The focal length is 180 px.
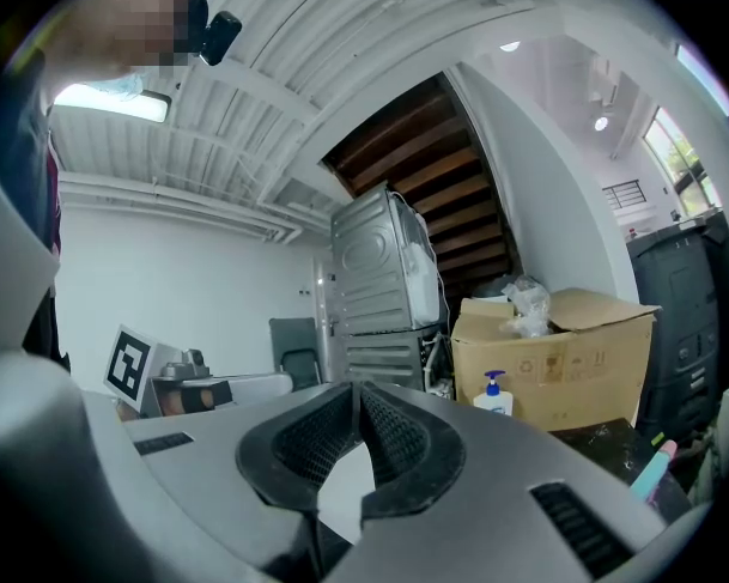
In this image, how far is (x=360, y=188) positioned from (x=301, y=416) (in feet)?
6.24

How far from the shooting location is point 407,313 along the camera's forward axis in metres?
0.83

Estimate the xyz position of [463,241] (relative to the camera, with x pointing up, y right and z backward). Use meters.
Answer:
(0.555, 1.098, -1.817)

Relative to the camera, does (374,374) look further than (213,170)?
No

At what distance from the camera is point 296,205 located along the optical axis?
5.902ft

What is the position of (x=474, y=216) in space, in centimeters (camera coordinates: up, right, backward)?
(74.8, 109.4, -156.0)

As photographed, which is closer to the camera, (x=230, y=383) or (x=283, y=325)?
(x=230, y=383)

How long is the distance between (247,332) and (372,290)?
1717mm

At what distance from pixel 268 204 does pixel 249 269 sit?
863 millimetres

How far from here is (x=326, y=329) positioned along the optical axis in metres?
2.58

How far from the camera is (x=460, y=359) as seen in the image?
43.9 centimetres

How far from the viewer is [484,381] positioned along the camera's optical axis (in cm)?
37.9

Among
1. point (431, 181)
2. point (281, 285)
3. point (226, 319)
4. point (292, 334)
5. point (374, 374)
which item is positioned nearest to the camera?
point (374, 374)

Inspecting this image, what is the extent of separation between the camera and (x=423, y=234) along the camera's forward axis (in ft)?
3.86

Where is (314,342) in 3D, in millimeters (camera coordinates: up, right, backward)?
(-687, -668, -2307)

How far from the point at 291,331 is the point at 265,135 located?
208.5 centimetres

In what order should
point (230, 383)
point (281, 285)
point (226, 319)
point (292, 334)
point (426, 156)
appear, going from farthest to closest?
1. point (281, 285)
2. point (292, 334)
3. point (226, 319)
4. point (426, 156)
5. point (230, 383)

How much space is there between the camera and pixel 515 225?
1.53m

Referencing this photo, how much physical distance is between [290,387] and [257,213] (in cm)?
220.5

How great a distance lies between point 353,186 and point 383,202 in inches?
37.16

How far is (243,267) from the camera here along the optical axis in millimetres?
1989

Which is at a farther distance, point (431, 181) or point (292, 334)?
point (292, 334)

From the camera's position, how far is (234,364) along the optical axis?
1.63 metres
